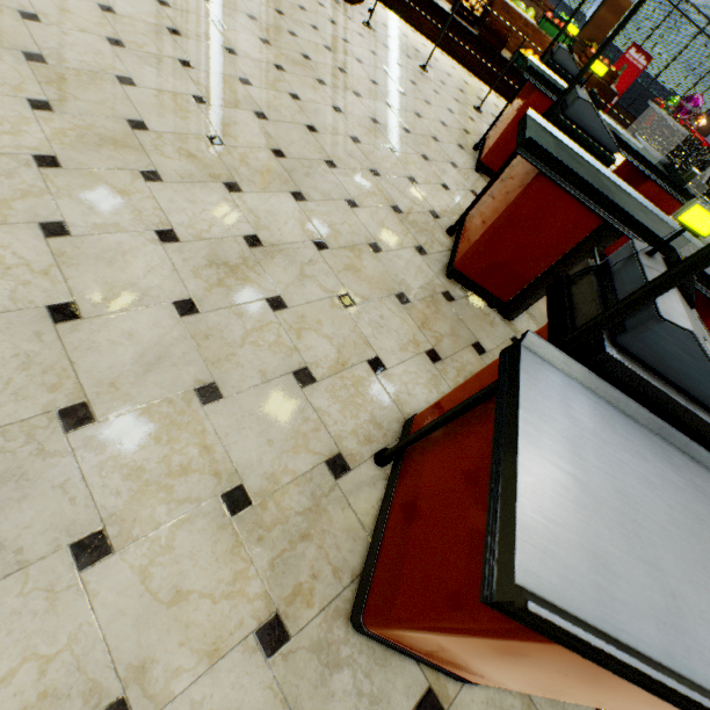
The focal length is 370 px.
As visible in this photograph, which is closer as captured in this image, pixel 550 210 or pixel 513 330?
pixel 550 210

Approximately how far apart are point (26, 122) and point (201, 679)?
251cm

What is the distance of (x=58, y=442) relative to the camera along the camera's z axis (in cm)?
120

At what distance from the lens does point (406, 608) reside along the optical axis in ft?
3.46

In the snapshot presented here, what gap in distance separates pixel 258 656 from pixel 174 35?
3.99m

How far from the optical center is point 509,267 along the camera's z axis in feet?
8.43

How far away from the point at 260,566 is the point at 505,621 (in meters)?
0.84

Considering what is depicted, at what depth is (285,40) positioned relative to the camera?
3826mm

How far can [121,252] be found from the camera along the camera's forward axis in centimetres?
168

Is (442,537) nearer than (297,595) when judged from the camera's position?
Yes

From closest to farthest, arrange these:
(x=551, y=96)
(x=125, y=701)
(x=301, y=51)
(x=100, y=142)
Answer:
1. (x=125, y=701)
2. (x=100, y=142)
3. (x=551, y=96)
4. (x=301, y=51)

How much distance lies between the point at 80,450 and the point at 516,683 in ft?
4.97

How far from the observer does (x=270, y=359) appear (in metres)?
1.74

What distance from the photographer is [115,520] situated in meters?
1.16

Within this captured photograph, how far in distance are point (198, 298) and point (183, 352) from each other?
31 centimetres

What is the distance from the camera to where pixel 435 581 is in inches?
39.7

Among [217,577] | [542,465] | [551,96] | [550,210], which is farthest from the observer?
[551,96]

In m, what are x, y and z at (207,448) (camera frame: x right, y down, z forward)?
(-0.56, 0.36, 1.40)

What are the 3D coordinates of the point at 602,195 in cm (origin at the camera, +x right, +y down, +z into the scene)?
(138, -89, 209)

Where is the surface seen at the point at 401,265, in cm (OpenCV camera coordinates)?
(33, -63, 264)

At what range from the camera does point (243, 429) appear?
4.93ft

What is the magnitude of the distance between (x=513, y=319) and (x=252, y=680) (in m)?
2.66
